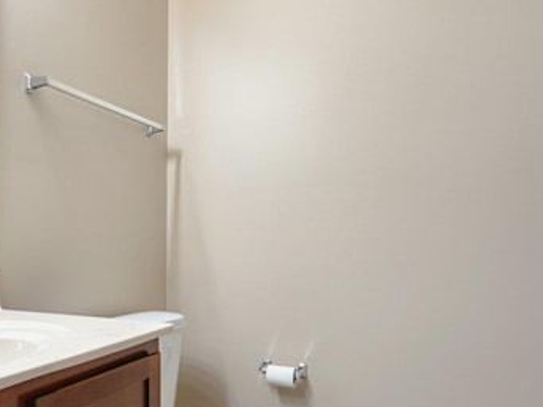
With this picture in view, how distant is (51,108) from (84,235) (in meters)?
0.39

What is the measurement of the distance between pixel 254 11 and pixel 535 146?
1094 mm

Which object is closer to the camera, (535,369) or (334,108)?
(535,369)

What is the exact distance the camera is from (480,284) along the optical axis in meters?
1.49

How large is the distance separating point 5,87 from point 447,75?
1.32 meters

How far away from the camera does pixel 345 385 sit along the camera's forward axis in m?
1.61

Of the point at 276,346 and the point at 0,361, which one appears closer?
the point at 0,361

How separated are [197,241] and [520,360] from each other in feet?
3.91

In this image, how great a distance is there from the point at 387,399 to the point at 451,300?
403 millimetres

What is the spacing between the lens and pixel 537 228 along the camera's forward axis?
4.75 ft

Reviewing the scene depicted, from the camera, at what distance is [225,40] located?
1.89m

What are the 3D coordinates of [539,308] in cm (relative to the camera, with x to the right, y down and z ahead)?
(80, 32, 142)

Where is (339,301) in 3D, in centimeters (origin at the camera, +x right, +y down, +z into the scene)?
(24, 35, 164)

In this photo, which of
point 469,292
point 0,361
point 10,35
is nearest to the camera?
point 0,361

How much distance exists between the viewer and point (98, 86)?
1.57 meters

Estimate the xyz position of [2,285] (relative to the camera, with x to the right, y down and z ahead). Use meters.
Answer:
(-0.71, 0.22, 1.17)

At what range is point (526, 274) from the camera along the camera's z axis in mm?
1446

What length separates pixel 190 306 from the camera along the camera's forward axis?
1.85m

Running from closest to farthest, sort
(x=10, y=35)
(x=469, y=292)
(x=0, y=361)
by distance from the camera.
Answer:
(x=0, y=361), (x=10, y=35), (x=469, y=292)

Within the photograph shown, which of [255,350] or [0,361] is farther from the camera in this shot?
[255,350]

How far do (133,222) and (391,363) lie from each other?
41.2 inches

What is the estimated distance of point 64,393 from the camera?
2.17ft

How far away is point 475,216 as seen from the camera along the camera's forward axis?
1511 millimetres
